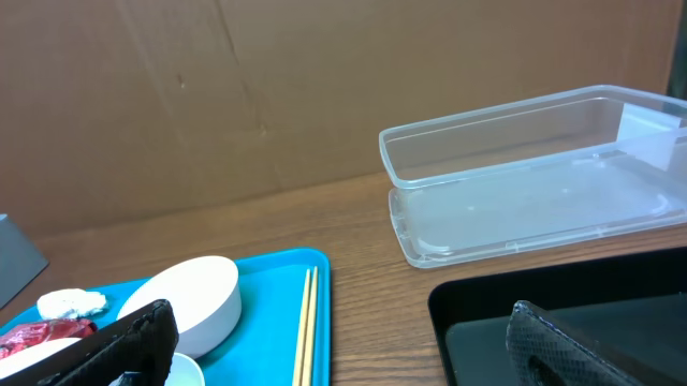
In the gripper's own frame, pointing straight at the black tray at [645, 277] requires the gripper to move down.
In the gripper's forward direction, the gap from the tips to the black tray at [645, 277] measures 15.6cm.
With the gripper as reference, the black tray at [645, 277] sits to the right.
